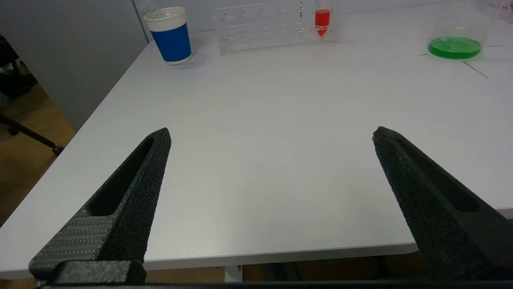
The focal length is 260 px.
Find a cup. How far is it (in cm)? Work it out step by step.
Pixel: (166, 20)
Opposite edges: (154, 39), (188, 33)
Apparent span = sqrt((188 - 154)^2 + (39 - 33)^2) = 35 px
True span: about 6.6 cm
Depth = focal length * true span / apparent span = 260 * 6.6 / 35 = 49.0 cm
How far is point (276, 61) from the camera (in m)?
0.488
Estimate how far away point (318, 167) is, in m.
0.278
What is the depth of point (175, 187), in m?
0.283
